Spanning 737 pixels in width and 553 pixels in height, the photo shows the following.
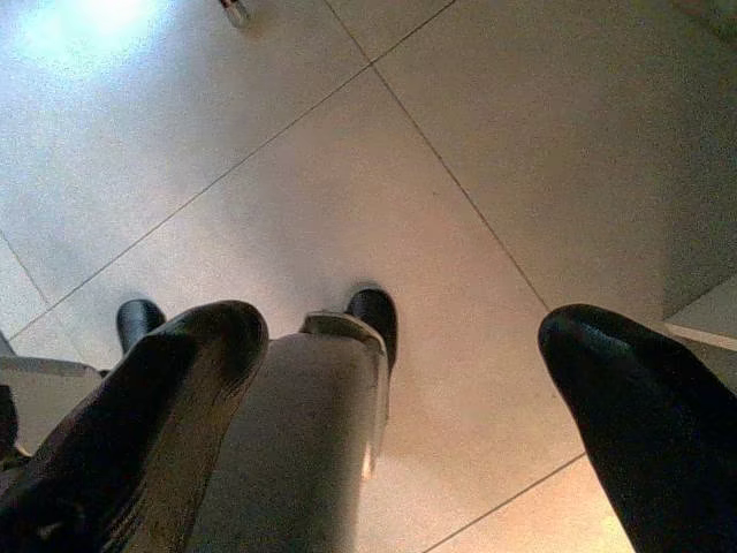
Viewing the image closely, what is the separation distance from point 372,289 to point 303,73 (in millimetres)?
302

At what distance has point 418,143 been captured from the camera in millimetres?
603

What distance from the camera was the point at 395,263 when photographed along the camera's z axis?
611 mm

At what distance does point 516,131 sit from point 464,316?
0.244 meters

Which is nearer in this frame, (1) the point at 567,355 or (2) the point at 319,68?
(1) the point at 567,355

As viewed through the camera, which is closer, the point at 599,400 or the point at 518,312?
the point at 599,400

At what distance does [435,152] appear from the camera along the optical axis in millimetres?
601

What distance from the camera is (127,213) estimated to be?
0.653 m

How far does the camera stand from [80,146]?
0.661 m

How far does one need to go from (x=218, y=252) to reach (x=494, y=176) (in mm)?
383

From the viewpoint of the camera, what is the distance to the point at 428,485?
61.9cm

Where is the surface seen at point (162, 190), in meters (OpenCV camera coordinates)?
(-0.285, -0.113, 0.647)

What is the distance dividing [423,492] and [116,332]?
481mm

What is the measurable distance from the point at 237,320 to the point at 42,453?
4.0cm

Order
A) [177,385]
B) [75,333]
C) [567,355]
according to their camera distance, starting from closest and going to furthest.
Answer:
1. [177,385]
2. [567,355]
3. [75,333]

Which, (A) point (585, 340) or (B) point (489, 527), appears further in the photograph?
(B) point (489, 527)

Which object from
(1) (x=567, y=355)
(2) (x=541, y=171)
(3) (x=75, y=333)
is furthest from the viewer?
(3) (x=75, y=333)

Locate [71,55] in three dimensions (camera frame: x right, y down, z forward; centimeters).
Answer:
(-42.2, -30.8, 66.0)

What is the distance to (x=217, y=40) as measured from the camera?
0.631 m

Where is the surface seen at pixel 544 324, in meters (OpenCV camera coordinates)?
(0.039, 0.012, 0.104)

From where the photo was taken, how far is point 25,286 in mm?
674

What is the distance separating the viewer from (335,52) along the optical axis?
611 millimetres
